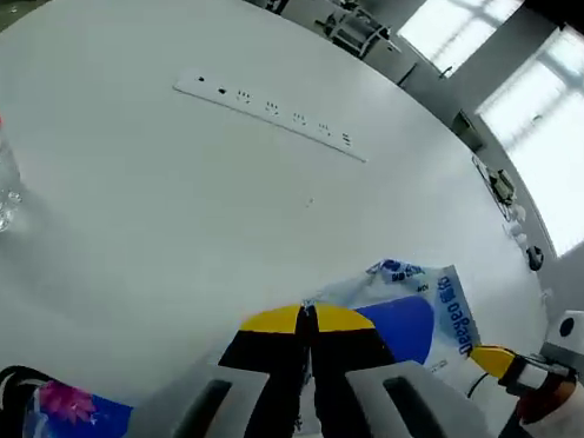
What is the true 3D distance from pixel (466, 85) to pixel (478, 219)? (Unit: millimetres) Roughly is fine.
Roughly 2504 mm.
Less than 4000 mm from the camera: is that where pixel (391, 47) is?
Yes
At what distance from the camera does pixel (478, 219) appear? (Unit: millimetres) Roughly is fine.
Around 567 mm.
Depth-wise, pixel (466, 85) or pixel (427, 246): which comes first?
Pixel (427, 246), by the look of it.
